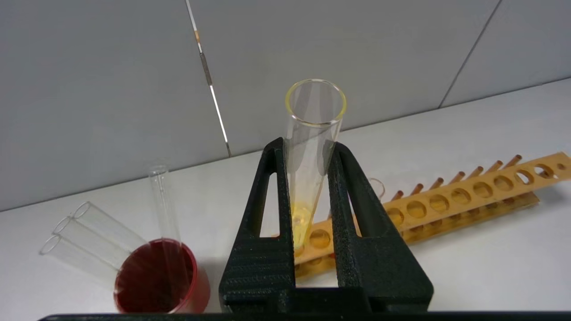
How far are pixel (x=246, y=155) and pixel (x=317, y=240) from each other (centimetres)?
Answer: Roughly 23.0 cm in a straight line.
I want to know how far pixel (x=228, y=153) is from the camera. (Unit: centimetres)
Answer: 49.6 cm from the camera.
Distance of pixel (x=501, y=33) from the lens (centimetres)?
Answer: Pixel (x=501, y=33) sits about 45.3 cm away.
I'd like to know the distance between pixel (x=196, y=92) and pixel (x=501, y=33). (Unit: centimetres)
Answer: Around 48.1 cm, point to point.
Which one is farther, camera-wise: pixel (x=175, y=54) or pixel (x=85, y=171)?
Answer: The farther one is pixel (x=85, y=171).
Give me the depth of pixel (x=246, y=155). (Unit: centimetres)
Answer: Its depth is about 50.3 cm.
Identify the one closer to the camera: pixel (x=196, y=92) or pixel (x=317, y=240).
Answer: That's pixel (x=317, y=240).
